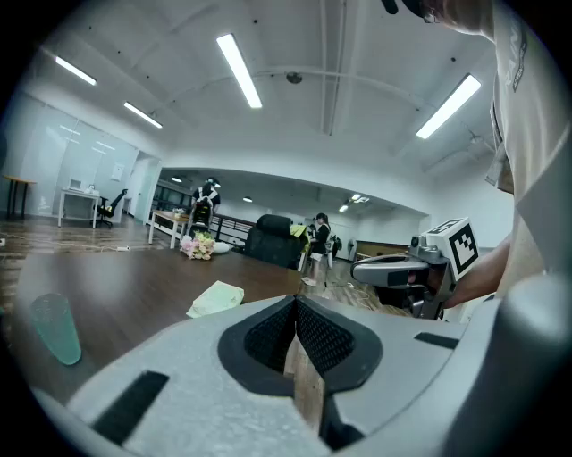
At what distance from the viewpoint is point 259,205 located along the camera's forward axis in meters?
4.80

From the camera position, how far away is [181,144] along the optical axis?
10.616 ft

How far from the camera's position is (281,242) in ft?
3.83

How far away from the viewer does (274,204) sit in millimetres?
4751

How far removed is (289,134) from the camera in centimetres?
269.8

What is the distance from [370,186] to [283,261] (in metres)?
2.43

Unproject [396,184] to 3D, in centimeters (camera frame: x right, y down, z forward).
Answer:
(224.3, -93.5, 234.0)

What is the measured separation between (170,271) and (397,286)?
719 millimetres

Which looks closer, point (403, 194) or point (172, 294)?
point (172, 294)

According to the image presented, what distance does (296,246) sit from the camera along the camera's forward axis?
1163 millimetres

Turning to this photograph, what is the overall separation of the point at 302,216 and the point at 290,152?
7.771ft

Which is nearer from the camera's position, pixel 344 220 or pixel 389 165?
pixel 389 165

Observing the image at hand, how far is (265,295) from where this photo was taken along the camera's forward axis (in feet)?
1.72

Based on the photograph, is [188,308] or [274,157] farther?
[274,157]

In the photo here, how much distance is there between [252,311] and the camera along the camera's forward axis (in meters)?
0.08

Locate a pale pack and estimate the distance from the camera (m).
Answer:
(216, 300), 0.324 m

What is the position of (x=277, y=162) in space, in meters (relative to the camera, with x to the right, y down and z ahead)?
(-0.263, -1.456, 2.765)

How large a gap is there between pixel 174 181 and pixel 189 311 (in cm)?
663.4
